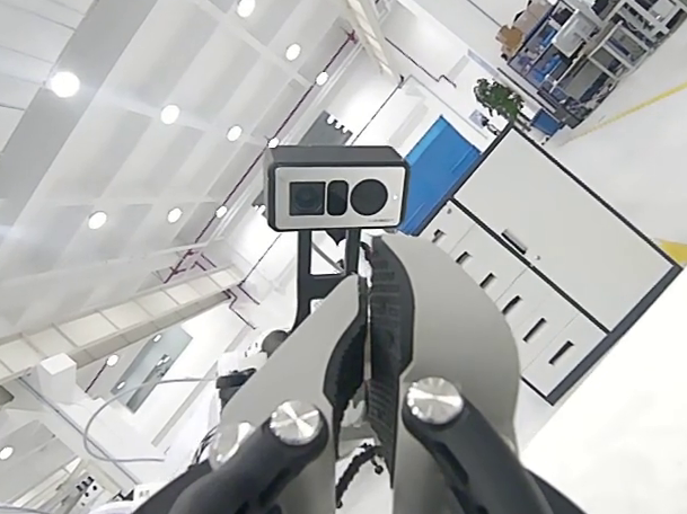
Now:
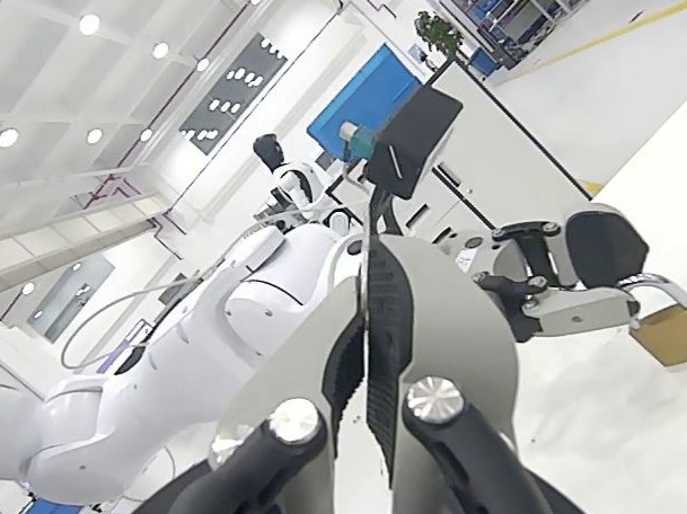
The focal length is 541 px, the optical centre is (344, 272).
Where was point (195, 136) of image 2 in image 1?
[266, 211]
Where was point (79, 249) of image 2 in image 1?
[159, 321]
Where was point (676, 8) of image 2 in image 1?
out of view
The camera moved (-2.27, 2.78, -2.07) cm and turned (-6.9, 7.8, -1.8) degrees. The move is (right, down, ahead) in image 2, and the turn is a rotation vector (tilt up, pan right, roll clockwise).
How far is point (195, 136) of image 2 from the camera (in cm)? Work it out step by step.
Same point in image 1: (266, 211)
Lens distortion: small
Without the rotation = (266, 211) rotated by (6.9, -7.8, 1.8) degrees = (189, 137)
Disparity in x = 189 - 195 = -6 px, too small to triangulate
Depth: about 585.6 cm
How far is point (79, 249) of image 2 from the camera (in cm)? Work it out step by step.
Same point in image 1: (159, 321)
Lens distortion: too large to triangulate
Depth: about 575.6 cm
